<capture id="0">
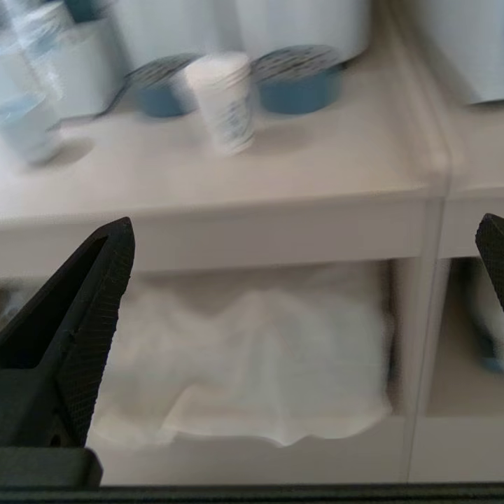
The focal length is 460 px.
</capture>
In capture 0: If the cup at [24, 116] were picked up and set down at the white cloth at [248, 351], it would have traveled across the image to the right.
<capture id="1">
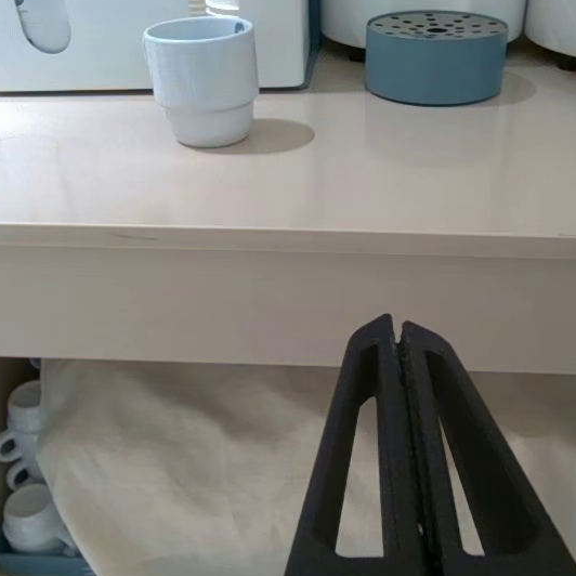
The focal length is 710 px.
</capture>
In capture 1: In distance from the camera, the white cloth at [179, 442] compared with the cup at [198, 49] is farther.
